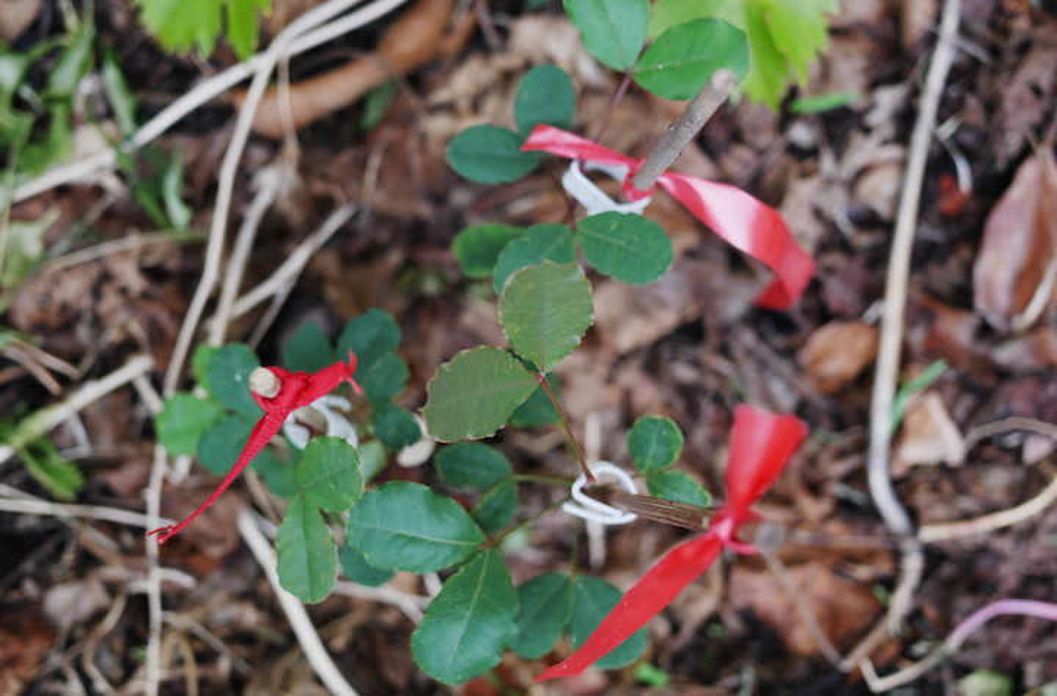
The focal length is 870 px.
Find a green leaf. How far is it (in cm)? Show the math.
Position in the image: (411, 529)
Endpoints: (348, 520), (483, 539)
Size in the image = sqrt((483 - 348)^2 + (539 - 520)^2) = 136 px
True size ≈ 2.6 cm
Depth = focal length * true size / size in the image = 870 * 2.6 / 136 = 16.6 cm
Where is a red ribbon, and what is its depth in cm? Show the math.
Position in the image: (709, 210)
Endpoints: (539, 125), (812, 272)
Size in the image = sqrt((812 - 539)^2 + (272 - 125)^2) = 310 px
True size ≈ 7.1 cm
Depth = focal length * true size / size in the image = 870 * 7.1 / 310 = 19.9 cm
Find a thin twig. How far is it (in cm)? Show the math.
Position in the image: (244, 251)
Endpoints: (210, 344), (273, 166)
Size in the image = sqrt((273 - 210)^2 + (344 - 166)^2) = 189 px
True size ≈ 6.2 cm
Depth = focal length * true size / size in the image = 870 * 6.2 / 189 = 28.5 cm
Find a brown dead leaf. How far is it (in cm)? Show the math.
Position in the image: (815, 595)
Endpoints: (730, 589), (877, 615)
Size in the image = sqrt((877 - 730)^2 + (615 - 589)^2) = 149 px
True size ≈ 4.7 cm
Depth = focal length * true size / size in the image = 870 * 4.7 / 149 = 27.4 cm
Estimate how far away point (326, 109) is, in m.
0.293
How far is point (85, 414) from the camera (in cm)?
27.2
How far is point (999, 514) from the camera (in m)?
0.262
